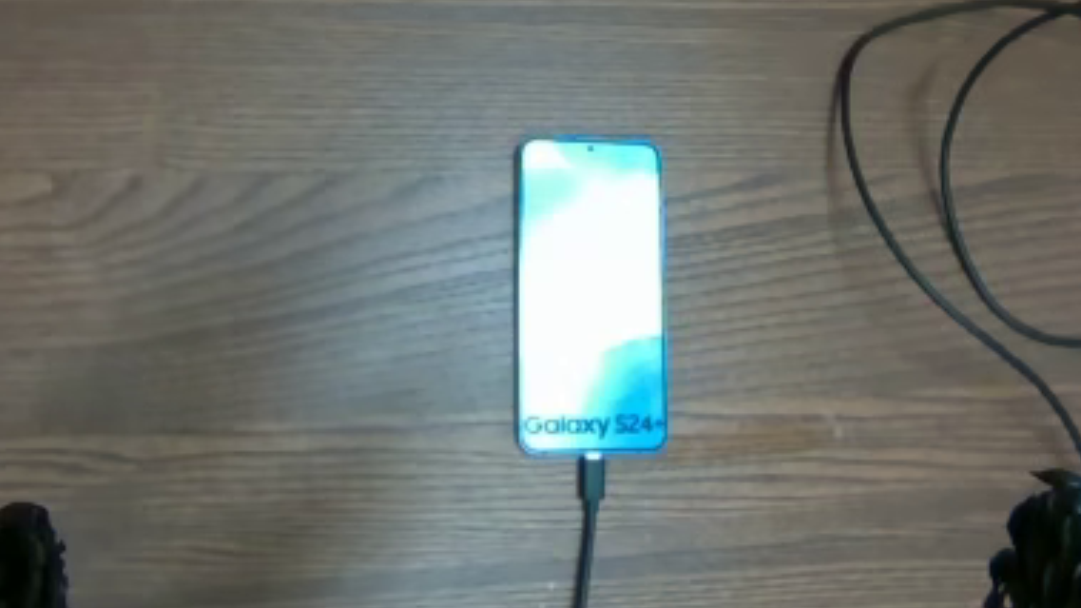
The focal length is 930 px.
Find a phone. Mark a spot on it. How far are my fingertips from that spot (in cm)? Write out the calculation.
Where the fingertips would meet: at (500, 555), depth ≈ 9.5 cm
Phone: at (594, 206), depth ≈ 47.7 cm
Ahead = object depth - fingertip depth = 47.7 - 9.5 = 38.2 cm
Right of the fingertips ≈ 4.4 cm
Down from the fingertips ≈ -4.4 cm
Straight-line distance = sqrt(ahead^2 + right^2 + down^2) = sqrt(38.2^2 + 4.4^2 + (-4.4)^2) = 38.7 cm
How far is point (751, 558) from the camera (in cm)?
47.0
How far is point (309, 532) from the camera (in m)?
0.435
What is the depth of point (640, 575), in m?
0.459
